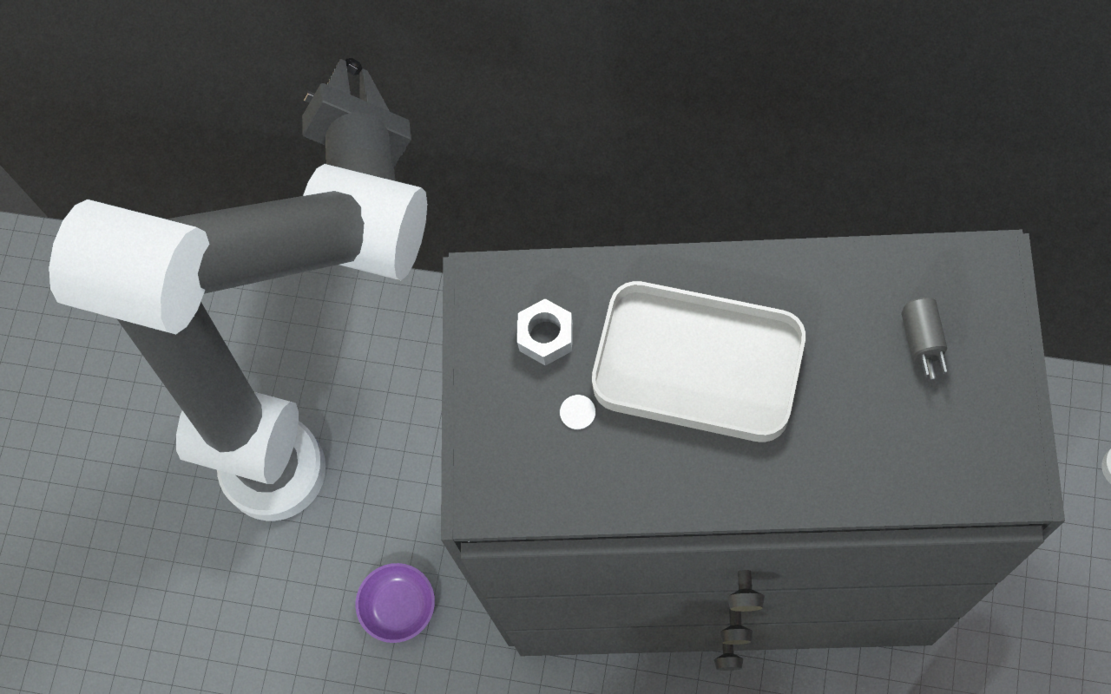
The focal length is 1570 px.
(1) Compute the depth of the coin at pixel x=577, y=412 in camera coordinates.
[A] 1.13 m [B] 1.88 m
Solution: A
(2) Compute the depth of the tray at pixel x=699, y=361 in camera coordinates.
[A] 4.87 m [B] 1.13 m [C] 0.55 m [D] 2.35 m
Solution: B
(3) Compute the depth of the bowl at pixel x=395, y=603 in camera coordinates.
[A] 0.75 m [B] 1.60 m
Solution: B
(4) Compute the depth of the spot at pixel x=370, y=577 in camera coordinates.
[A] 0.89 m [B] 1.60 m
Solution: B
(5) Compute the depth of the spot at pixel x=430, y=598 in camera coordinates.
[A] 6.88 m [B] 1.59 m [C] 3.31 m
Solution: B
